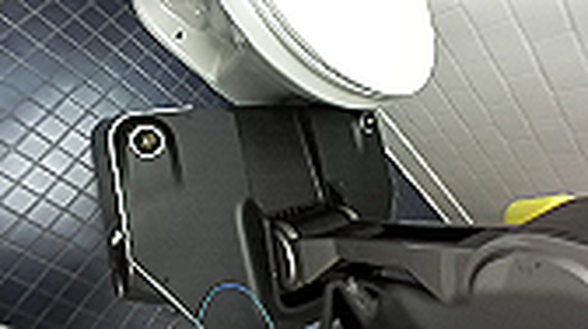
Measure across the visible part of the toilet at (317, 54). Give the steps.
Physical size ≈ 64.2 cm
Endpoints: (176, 54), (432, 54)
Apparent size = 432 - 176 = 256 px
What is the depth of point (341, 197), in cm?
72.3
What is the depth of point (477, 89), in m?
0.870
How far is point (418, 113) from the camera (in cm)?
107.0
